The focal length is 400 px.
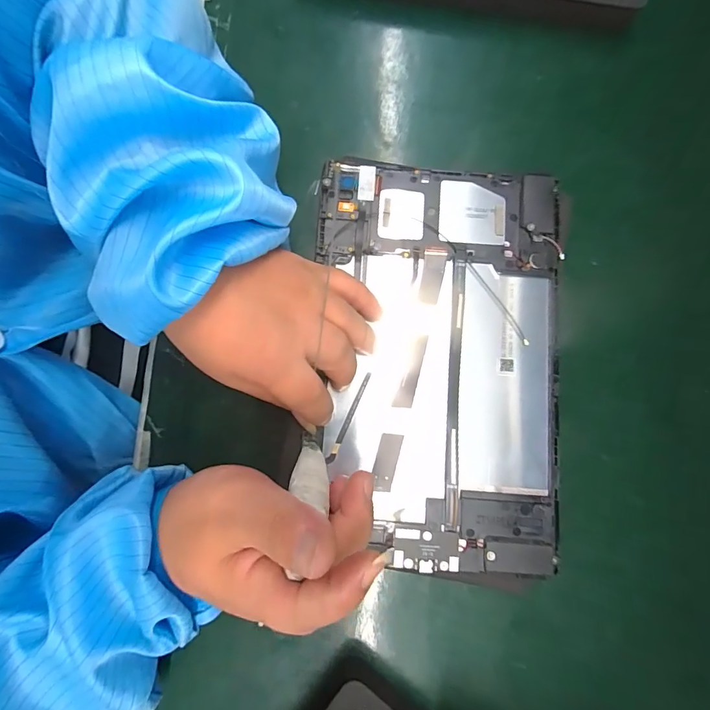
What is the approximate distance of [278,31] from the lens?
11.97 inches

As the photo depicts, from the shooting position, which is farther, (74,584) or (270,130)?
(270,130)

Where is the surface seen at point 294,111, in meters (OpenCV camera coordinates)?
(-0.044, -0.176, 0.292)

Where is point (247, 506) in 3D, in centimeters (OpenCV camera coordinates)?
(-4.4, 6.1, 16.3)

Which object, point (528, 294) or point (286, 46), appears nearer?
point (528, 294)

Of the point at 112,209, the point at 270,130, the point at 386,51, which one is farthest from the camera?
the point at 386,51

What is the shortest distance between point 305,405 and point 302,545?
0.073 metres

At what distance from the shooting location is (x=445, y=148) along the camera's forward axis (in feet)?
0.962

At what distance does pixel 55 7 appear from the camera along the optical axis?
0.171 meters

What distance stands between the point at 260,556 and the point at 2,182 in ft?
0.634

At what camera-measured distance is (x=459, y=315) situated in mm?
245

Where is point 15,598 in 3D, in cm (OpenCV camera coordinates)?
(-14.5, 10.5, 17.3)

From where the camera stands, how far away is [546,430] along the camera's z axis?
0.240 m

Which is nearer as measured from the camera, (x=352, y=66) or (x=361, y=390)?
(x=361, y=390)

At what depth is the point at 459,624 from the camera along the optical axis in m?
0.251

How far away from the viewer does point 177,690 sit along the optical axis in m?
0.244

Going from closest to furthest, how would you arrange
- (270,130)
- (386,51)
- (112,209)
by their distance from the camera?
(112,209) < (270,130) < (386,51)

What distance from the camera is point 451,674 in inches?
9.53

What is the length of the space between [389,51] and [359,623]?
0.390 metres

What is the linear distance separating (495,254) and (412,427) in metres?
0.120

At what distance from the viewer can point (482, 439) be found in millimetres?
239

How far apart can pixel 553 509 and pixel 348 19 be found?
1.209 ft

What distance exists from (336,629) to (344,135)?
329 mm
